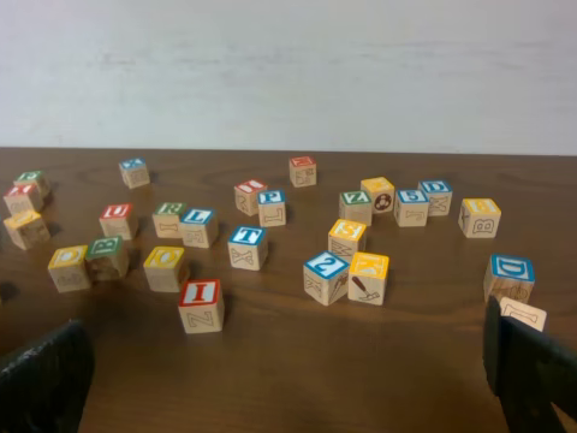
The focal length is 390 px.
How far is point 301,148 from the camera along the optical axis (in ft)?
2.03

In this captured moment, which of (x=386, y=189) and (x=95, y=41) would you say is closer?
(x=386, y=189)

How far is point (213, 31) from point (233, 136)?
0.15 meters

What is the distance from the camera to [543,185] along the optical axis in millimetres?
493

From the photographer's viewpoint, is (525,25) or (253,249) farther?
(525,25)

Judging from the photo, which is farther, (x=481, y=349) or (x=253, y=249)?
(x=253, y=249)

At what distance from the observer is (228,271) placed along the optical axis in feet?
1.24

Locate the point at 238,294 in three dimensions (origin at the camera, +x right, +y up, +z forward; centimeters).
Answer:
(-4.5, -7.0, 35.2)

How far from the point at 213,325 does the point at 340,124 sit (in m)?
0.38

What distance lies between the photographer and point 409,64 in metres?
0.53

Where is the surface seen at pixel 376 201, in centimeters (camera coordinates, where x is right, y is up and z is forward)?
(9.8, 1.7, 43.4)

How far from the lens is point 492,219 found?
0.40 metres

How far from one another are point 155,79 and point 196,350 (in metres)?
0.45

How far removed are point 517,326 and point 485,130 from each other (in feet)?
1.80

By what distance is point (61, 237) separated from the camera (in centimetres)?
44.3

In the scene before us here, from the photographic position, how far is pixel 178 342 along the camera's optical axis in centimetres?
30.8

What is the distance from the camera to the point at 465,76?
528mm
